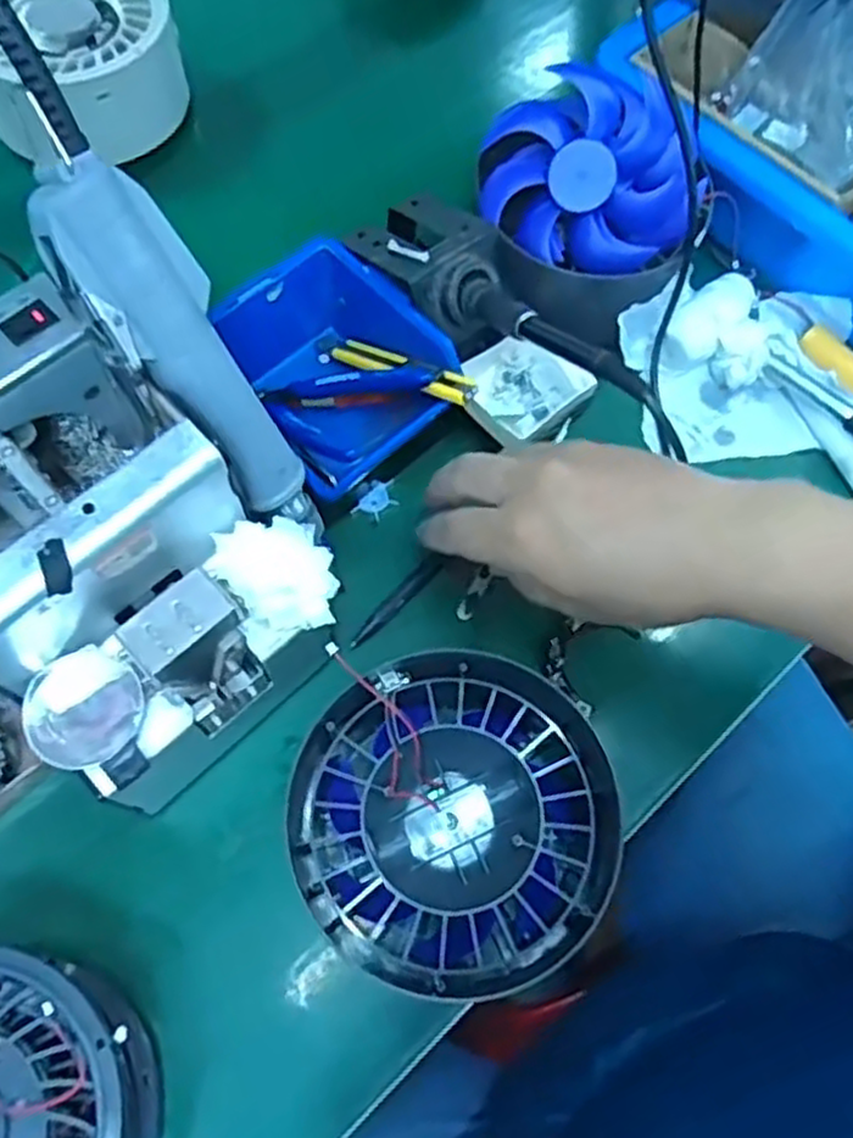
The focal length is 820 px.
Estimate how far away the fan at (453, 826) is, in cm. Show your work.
Endpoints: (453, 650), (453, 1000)
True span ≈ 16.2 cm
Span in the image = 1000 − 650 = 350 px
Depth = focal length × true span / span in the image = 820 × 16.2 / 350 = 38.0 cm
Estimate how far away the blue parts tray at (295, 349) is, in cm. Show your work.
Endpoints: (281, 262), (401, 449)
True span ≈ 12.7 cm
Span in the image = √((401 − 281)² + (449 − 262)²) = 222 px
Depth = focal length × true span / span in the image = 820 × 12.7 / 222 = 46.9 cm
